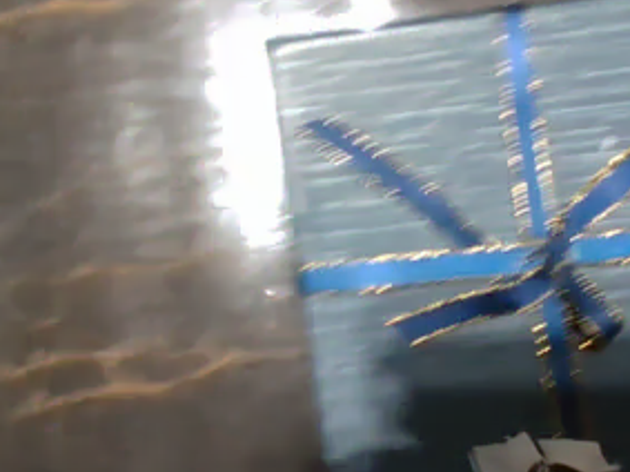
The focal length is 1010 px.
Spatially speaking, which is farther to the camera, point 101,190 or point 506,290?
point 101,190

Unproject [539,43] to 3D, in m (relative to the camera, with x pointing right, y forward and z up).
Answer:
(0.068, 0.303, 0.058)

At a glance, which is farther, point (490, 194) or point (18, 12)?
point (18, 12)

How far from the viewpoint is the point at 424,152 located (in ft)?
1.008

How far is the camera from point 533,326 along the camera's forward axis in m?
0.308

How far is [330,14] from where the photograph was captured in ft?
1.243

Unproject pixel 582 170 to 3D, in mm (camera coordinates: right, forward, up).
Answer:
(82, 305, 20)

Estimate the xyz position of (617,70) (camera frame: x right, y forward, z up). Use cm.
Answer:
(9.2, 30.2, 5.0)

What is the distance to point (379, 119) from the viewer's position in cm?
30.7

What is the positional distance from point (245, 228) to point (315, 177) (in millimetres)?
80

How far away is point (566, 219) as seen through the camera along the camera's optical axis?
306 mm

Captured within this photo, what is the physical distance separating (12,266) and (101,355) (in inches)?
1.86

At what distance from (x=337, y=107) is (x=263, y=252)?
92 millimetres

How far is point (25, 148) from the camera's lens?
0.385m

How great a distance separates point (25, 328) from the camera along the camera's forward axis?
15.24 inches

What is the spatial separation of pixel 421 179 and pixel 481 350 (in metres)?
0.056

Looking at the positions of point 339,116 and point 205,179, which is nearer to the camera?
point 339,116

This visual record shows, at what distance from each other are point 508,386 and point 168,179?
15.3 cm

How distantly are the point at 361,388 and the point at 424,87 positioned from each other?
0.094 m

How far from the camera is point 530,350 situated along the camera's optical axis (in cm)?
30.8

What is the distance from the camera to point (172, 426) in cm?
38.6
